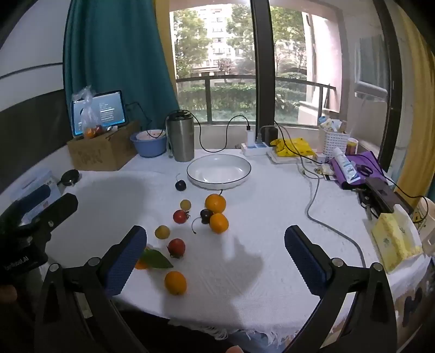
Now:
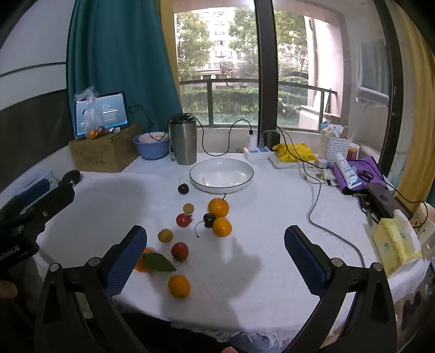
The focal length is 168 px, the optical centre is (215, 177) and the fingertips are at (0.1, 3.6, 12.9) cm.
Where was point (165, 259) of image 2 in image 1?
[162, 256]
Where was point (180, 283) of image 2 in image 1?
[177, 279]
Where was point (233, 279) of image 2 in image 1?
[229, 274]
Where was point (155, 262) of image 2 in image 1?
[152, 259]
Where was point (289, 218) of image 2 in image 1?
[287, 214]
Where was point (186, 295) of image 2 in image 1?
[182, 291]
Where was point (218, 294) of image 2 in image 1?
[215, 290]
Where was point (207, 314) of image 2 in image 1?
[205, 311]
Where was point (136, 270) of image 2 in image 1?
[135, 268]
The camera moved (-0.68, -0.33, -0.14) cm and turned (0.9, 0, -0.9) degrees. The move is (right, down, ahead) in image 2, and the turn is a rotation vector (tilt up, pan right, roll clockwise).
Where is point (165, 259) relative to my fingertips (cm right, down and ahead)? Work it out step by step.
Match in image 1: (162, 256)
Lens distortion: too large to triangulate
Estimated depth ≈ 23.1 cm
Right of the camera ≈ -7.6 cm
Down from the camera ≈ 12.8 cm
From the fingertips = (right, down, depth) - fingertips = (-7.6, 12.8, 23.1) - (0.1, 3.6, 12.9) = (-7.7, 9.2, 10.2) cm
Would closing now pinch that exact spot? no
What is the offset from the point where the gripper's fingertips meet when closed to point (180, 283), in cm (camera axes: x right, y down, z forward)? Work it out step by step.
Match in image 1: (177, 279)
Lens distortion: too large to triangulate
Estimated depth ≈ 19.0 cm
Right of the camera ≈ -4.6 cm
Down from the camera ≈ 14.3 cm
From the fingertips = (right, down, depth) - fingertips = (-4.6, 14.3, 19.0) - (0.1, 3.6, 12.9) = (-4.7, 10.7, 6.1) cm
Would closing now pinch that exact spot? no
